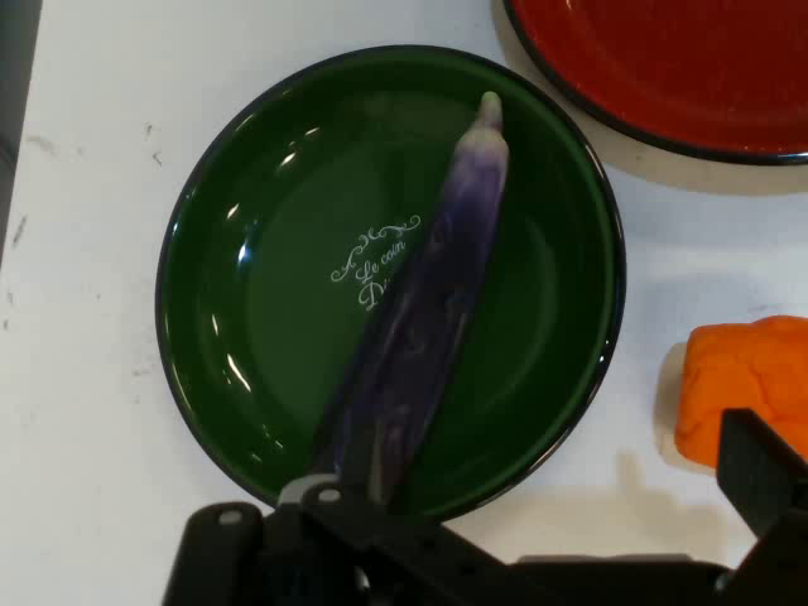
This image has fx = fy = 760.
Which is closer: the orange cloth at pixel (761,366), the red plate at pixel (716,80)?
The orange cloth sits closer.

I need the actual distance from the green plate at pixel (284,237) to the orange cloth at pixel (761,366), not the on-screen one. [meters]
Roughly 0.234 metres in a straight line.

